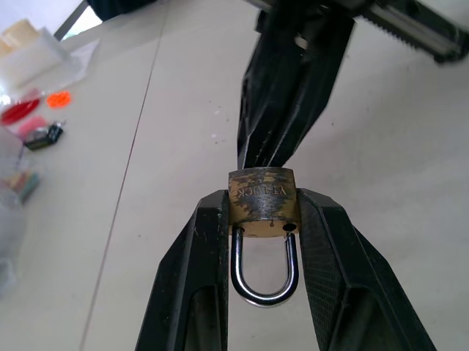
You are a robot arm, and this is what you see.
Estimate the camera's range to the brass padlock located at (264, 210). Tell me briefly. The distance between the lens and the brass padlock located at (264, 210) is 9.1 centimeters.
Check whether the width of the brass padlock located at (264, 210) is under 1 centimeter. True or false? False
